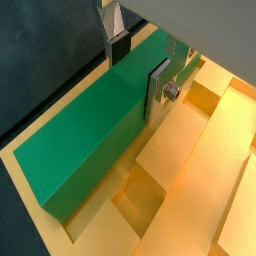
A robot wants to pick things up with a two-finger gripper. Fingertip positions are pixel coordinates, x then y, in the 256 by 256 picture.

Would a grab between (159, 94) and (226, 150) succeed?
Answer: Yes

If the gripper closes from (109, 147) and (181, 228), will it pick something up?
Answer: No

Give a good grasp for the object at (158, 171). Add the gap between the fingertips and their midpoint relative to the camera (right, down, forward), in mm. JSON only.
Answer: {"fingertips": [[148, 125], [199, 169]], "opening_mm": 56, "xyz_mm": [45, 12, 148]}

